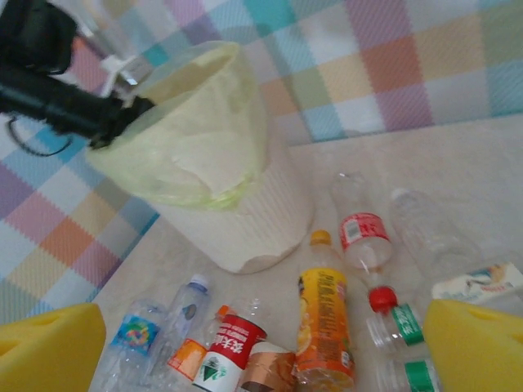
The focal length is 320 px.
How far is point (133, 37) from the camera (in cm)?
78.6
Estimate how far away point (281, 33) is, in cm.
60.9
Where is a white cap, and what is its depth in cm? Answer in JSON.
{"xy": [198, 279], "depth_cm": 54.3}
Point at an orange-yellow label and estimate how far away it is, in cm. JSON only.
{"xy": [324, 340], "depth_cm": 33.6}
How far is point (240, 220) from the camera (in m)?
0.456
